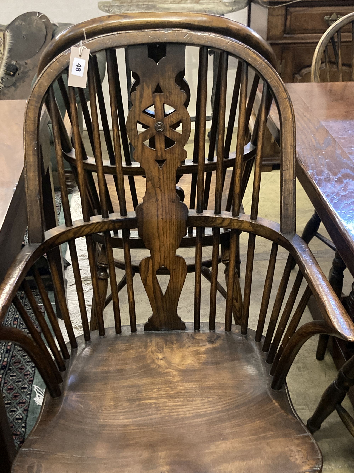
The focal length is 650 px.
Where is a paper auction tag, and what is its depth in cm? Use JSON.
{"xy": [78, 67], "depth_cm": 104.9}
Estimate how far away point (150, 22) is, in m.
1.030
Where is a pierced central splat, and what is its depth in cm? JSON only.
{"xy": [159, 172], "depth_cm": 114.9}
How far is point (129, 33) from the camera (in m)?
1.033
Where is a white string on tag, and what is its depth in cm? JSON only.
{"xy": [80, 44], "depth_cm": 103.5}
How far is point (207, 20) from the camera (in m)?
1.040
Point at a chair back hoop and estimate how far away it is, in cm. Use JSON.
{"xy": [172, 39], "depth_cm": 103.7}
